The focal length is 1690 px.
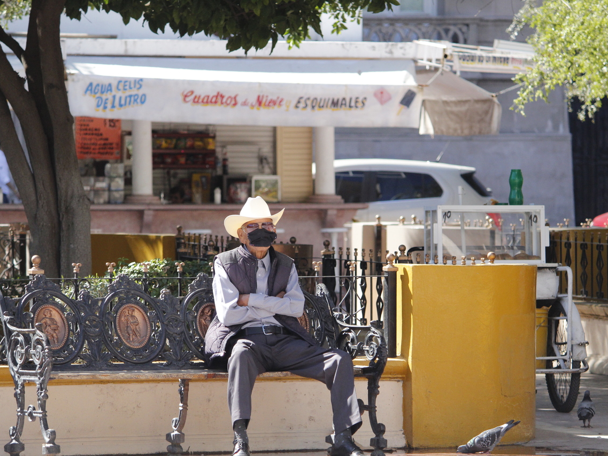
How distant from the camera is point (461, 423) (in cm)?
1106

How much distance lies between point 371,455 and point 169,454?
130cm

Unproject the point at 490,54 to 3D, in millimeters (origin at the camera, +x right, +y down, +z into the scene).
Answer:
(3701, -3436, 33579)

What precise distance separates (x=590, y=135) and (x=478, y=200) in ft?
58.7

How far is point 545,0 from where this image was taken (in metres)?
26.5

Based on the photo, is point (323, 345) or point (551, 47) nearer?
point (323, 345)

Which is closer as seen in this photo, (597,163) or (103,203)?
(103,203)

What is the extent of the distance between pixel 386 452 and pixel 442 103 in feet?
31.0

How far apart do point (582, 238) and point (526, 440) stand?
7.30 metres

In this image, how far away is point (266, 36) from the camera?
47.8 ft

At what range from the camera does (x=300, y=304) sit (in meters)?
10.5

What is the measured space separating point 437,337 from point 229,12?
452cm

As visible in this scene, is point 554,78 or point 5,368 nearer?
point 5,368

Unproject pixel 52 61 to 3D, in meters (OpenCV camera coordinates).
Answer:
(-2.03, -1.34, 13.68)

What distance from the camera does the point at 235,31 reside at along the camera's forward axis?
14729 millimetres

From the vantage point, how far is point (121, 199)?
28.1 m

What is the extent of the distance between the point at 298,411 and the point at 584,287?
272 inches

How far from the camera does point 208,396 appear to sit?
437 inches

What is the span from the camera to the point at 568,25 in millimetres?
24345

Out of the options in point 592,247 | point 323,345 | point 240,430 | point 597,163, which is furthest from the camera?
point 597,163

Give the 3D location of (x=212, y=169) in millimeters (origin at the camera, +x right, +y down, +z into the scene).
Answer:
(-1646, -1059, 30507)

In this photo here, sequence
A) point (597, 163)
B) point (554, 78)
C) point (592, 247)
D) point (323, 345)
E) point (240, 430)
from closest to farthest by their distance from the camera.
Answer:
1. point (240, 430)
2. point (323, 345)
3. point (592, 247)
4. point (554, 78)
5. point (597, 163)

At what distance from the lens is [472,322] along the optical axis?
36.2 feet
